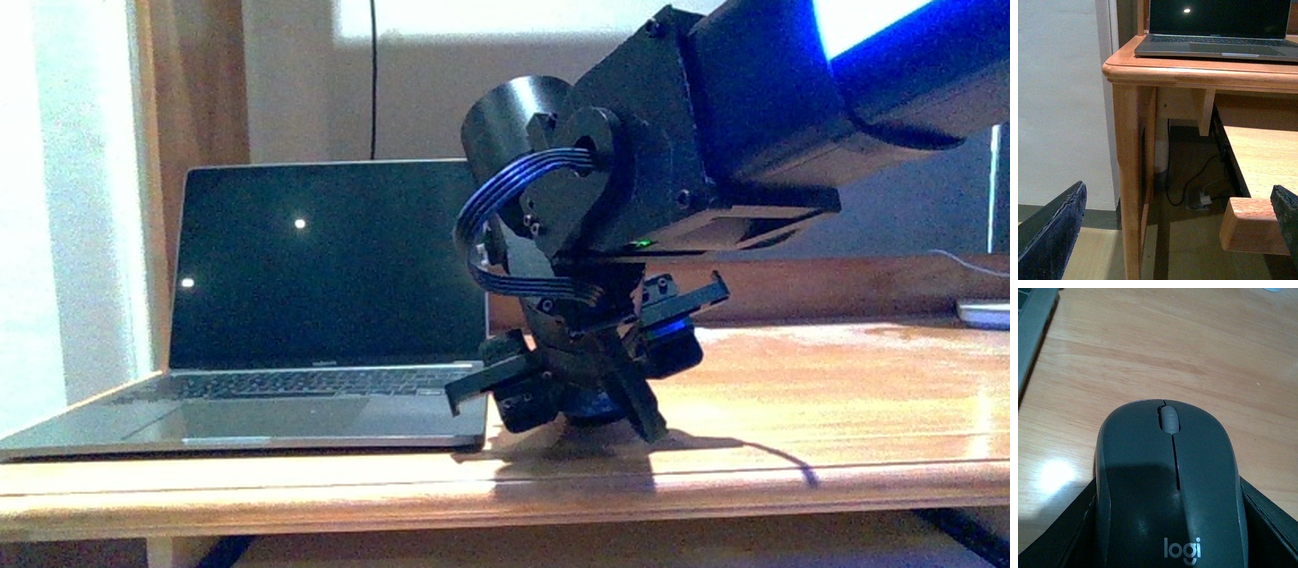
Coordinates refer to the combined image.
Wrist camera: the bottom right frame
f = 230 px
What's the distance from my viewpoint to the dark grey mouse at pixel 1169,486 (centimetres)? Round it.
8 cm

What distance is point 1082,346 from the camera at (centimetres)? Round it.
16 cm

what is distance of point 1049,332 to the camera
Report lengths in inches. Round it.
6 in

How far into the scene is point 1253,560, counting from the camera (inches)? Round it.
3 in

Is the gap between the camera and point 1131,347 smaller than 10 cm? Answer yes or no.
No

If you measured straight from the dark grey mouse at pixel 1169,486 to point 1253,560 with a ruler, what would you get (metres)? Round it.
0.04 m

